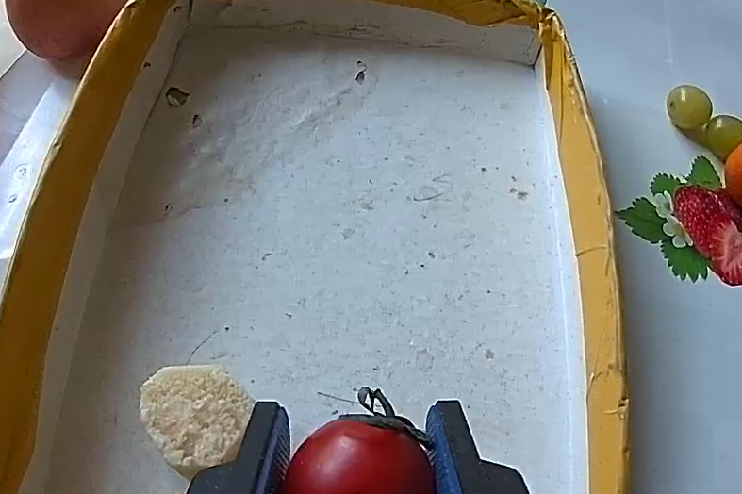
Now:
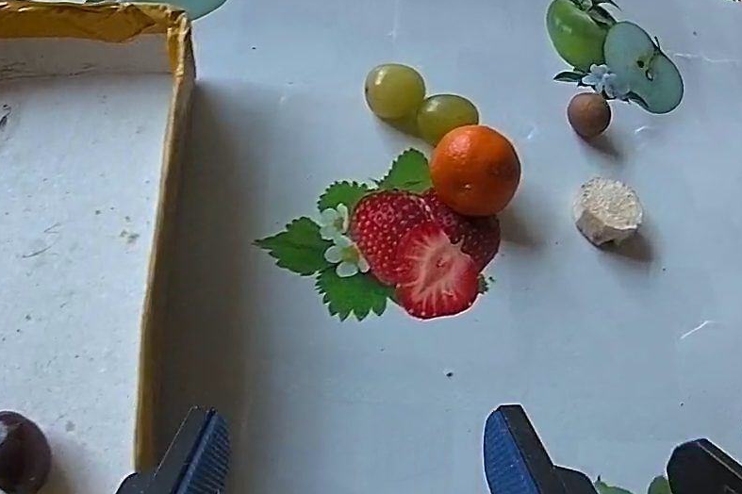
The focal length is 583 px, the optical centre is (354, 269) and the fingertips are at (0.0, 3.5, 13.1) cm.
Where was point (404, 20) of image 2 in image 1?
[673, 51]
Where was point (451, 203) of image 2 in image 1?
[739, 199]
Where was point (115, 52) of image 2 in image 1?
[474, 34]
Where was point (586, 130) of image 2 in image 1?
out of view
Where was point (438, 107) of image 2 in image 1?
[723, 124]
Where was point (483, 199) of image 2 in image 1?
out of view
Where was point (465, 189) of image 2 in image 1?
out of view
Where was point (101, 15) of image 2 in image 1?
out of view
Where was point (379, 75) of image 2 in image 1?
[682, 94]
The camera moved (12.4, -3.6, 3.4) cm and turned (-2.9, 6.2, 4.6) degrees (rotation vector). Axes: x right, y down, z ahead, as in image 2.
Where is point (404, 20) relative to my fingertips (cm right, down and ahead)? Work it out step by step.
In image 1: (673, 51)
Lens distortion: too large to triangulate
Depth ≈ 26.9 cm
Right of the camera ≈ 2.5 cm
Down from the camera ≈ -12.4 cm
Offset = (right, down, depth) - fingertips = (2.5, -12.4, 26.9) - (0.0, 3.5, 13.1) = (2.5, -15.9, 13.8) cm
Between the fingers? no
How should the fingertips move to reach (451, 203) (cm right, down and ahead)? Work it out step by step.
In image 1: (739, 199)
Lens distortion: too large to triangulate
Depth ≈ 22.4 cm
Right of the camera = (x - centre x) × depth / focal length = (451 - 354) × 22.4 / 583 = 3.7 cm
Down from the camera = (y - centre y) × depth / focal length = (203 - 269) × 22.4 / 583 = -2.5 cm
Offset = (right, down, depth) - fingertips = (3.7, -2.5, 22.4) - (0.0, 3.5, 13.1) = (3.7, -6.0, 9.3) cm
Between the fingers? no
